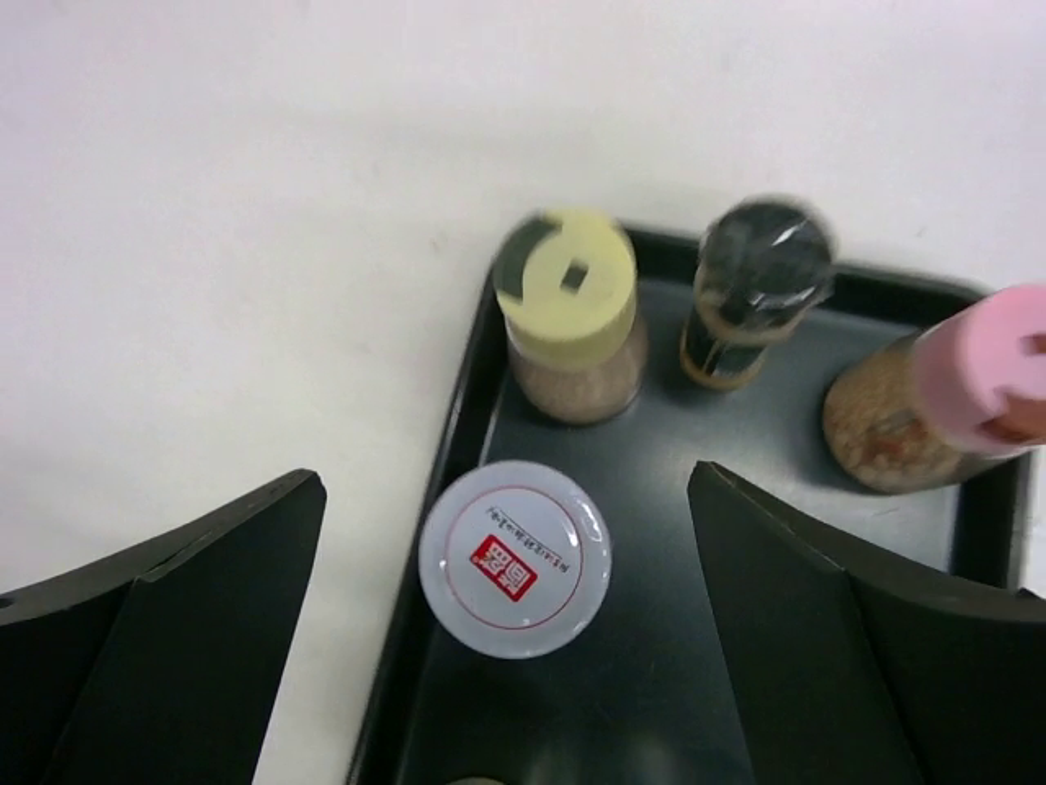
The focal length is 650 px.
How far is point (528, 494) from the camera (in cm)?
20.6
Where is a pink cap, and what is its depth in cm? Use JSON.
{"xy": [978, 367], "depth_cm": 18.6}
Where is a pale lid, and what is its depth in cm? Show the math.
Pixel: (514, 551)
Endpoints: (446, 492), (583, 628)
Size in pixels = sqrt((583 - 446)^2 + (628 - 492)^2) = 193 px
Actual size ≈ 6.0 cm
Depth = focal length * actual size / size in pixels = 650 * 6.0 / 193 = 20.2 cm
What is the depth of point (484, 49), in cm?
36.2
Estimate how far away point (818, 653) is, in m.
0.084
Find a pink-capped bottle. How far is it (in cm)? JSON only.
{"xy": [945, 404], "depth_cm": 20.0}
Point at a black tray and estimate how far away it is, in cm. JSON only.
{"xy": [630, 707], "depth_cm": 27.6}
